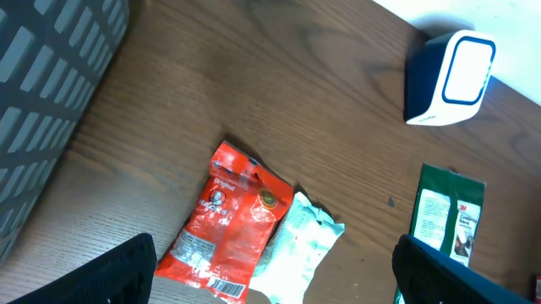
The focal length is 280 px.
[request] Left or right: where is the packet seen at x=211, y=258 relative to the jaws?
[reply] left
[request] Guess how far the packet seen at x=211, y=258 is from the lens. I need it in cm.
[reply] 29.8 centimeters
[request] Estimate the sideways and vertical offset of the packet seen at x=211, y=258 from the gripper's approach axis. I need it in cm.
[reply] 6.5 centimeters to the left; 16.3 centimeters down
